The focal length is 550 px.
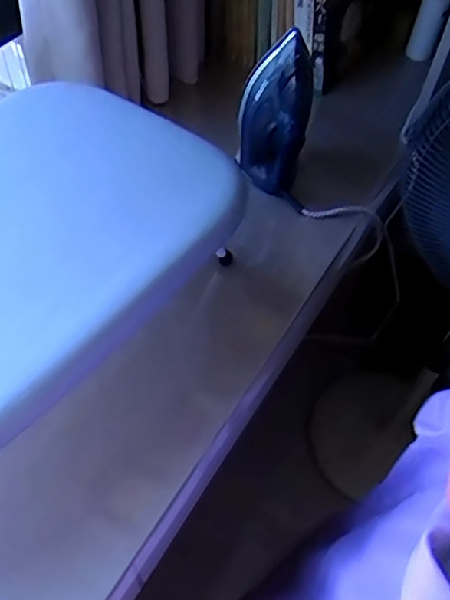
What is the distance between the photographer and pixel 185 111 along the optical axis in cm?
105.2

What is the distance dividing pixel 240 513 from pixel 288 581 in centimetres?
63.7

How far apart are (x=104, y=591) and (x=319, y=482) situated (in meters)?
0.85

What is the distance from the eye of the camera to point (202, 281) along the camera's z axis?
765mm

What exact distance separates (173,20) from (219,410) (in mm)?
639

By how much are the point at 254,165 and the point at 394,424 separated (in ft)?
2.35

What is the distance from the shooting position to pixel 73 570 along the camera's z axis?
2.013 feet

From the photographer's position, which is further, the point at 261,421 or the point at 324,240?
the point at 261,421

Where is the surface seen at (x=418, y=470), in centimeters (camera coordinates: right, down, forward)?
(21.7, 19.2, 62.2)

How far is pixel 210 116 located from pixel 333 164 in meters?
0.26

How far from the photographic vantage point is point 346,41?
105.4cm

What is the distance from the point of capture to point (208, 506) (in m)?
1.36

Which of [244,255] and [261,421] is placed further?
[261,421]

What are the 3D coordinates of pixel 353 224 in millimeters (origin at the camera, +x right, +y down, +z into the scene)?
(189, -110, 812)

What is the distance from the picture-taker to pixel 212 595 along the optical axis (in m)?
1.31

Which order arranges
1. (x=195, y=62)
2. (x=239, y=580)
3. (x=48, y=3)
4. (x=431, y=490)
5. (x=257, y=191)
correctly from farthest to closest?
(x=239, y=580) > (x=195, y=62) > (x=257, y=191) > (x=48, y=3) > (x=431, y=490)

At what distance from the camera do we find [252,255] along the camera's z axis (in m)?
0.92

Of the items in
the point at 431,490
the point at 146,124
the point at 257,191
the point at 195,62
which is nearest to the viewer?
the point at 431,490

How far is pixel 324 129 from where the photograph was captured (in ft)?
3.31

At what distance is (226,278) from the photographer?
789 mm

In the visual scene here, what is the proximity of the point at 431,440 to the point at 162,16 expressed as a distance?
0.74 metres

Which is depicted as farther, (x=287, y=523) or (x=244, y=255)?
(x=287, y=523)

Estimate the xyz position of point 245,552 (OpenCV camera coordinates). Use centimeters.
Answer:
(5.1, 61.6, 134.9)
